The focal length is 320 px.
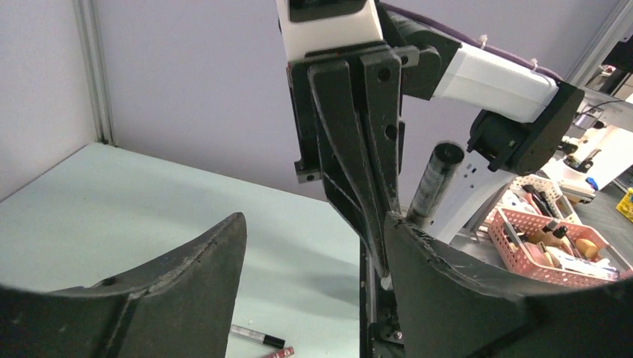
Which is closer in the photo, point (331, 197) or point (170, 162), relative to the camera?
point (331, 197)

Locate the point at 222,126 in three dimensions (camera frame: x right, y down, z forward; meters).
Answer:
(-0.243, -0.137, 0.811)

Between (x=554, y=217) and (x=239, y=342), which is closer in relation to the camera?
(x=239, y=342)

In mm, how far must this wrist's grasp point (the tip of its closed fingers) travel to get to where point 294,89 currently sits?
79

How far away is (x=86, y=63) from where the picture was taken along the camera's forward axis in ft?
2.378

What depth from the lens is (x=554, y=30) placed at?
0.609 meters

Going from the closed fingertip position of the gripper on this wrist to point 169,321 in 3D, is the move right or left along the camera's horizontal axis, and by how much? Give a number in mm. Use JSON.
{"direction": "left", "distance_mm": 32}

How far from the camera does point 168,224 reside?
25.44 inches

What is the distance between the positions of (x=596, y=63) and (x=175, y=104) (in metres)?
0.910

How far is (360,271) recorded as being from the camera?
2.196ft

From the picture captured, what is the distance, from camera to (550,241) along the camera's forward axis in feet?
2.696

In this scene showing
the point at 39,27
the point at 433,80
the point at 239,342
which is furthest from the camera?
the point at 39,27

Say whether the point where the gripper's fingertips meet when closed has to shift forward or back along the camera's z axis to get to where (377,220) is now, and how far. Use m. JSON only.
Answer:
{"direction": "forward", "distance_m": 0.034}

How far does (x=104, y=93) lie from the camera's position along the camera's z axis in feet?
2.563

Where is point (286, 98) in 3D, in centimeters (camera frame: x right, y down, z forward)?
(-7.5, -19.3, 75.3)

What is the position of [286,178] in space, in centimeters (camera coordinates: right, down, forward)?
(-8.7, -0.5, 88.1)

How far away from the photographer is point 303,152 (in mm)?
229

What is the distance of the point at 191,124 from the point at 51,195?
0.328m

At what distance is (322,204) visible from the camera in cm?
81.7

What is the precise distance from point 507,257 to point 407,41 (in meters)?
0.711

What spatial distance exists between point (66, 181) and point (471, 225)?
37.65 inches

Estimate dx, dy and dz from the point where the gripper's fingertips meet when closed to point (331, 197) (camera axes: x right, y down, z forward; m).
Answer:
(0.011, -0.006, 0.079)

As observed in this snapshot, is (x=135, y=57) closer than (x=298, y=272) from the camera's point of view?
No

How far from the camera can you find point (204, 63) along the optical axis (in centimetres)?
72.6

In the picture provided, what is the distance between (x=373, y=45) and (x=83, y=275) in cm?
58.4

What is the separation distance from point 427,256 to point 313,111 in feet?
0.418

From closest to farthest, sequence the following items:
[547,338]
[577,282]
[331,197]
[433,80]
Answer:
[547,338], [331,197], [433,80], [577,282]
